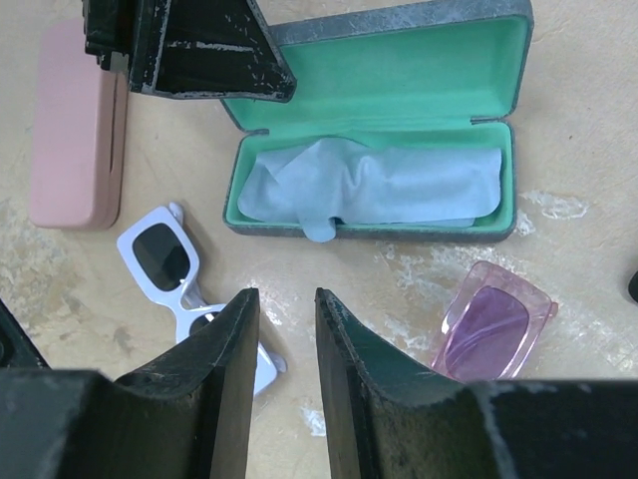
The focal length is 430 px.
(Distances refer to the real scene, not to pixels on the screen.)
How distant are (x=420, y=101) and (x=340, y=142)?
0.048 meters

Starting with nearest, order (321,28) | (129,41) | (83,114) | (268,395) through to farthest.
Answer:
(129,41)
(321,28)
(268,395)
(83,114)

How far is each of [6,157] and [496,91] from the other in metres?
0.404

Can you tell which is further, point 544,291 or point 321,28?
point 544,291

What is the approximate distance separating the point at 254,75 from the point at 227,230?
12.1 centimetres

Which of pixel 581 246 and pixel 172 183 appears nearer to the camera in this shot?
pixel 581 246

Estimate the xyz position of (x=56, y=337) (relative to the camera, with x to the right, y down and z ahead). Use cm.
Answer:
(-21.7, 8.1, 33.9)

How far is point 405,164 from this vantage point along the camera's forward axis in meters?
0.237

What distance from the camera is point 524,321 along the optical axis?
8.70 inches

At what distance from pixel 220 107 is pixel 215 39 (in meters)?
0.122

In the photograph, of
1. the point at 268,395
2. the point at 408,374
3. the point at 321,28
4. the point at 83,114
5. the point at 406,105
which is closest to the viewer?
the point at 408,374

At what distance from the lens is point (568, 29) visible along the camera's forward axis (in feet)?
0.813

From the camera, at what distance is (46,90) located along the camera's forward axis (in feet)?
1.059

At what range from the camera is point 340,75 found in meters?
0.222

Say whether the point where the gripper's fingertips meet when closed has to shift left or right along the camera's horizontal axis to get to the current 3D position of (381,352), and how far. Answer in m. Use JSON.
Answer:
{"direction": "right", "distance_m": 0.025}

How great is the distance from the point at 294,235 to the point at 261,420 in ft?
0.415

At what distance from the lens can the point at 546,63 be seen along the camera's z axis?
24.9cm

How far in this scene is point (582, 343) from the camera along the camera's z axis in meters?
0.233

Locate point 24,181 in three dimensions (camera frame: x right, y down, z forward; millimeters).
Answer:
(-262, -52, 364)

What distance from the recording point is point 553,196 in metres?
0.243

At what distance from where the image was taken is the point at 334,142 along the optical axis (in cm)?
24.8

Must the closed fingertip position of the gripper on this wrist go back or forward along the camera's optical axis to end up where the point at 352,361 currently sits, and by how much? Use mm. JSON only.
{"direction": "back", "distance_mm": 63}

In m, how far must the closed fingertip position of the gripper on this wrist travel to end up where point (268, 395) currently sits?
0.154

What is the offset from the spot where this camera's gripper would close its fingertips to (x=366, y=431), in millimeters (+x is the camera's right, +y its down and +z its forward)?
(19, -4, -92)

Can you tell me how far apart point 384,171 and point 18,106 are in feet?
1.140

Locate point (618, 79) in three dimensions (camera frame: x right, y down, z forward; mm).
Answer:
(157, -84, 239)

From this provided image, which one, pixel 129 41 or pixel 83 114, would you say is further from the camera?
pixel 83 114
